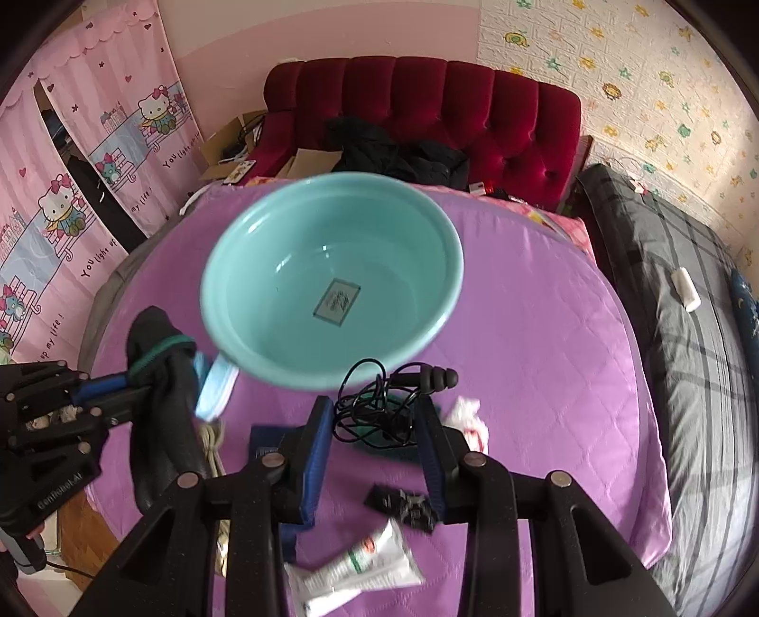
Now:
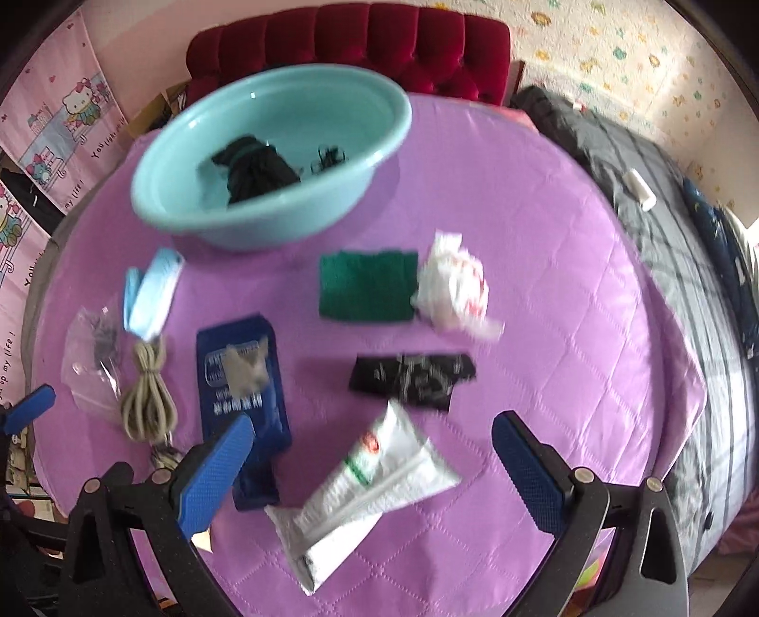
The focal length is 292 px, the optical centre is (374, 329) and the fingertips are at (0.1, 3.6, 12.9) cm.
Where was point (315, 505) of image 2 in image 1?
[321, 576]
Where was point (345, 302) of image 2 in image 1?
[373, 438]
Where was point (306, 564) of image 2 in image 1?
[305, 608]
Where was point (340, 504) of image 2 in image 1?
[338, 579]
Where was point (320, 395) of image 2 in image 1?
[342, 500]
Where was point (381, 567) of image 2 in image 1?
out of view
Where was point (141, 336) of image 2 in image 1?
[205, 419]
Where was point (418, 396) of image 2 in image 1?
[411, 523]
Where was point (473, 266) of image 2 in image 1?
[479, 435]
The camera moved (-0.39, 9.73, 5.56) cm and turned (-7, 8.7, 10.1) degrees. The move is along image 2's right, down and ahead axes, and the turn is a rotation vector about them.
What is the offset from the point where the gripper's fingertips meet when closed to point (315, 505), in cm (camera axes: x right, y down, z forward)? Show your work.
Match in image 1: (321, 576)
Lens distortion: too large to triangulate
Estimated depth ≈ 14.8 cm
Right of the camera ≈ -3.5 cm
Down from the camera ≈ 10.5 cm
From the fingertips = (right, down, depth) - fingertips = (-3.5, 10.5, 14.8) - (0.1, 3.6, 12.9) = (-3.6, 6.9, 1.9) cm
Between the fingers? no
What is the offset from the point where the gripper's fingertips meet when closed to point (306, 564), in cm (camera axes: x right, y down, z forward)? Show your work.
Match in image 1: (305, 608)
Lens distortion: too large to triangulate
Estimated depth ≈ 13.6 cm
Right of the camera ≈ -4.3 cm
Down from the camera ≈ 14.8 cm
From the fingertips = (right, down, depth) - fingertips = (-4.3, 14.8, 13.6) - (0.1, 3.6, 12.9) = (-4.4, 11.2, 0.7) cm
Between the fingers? no
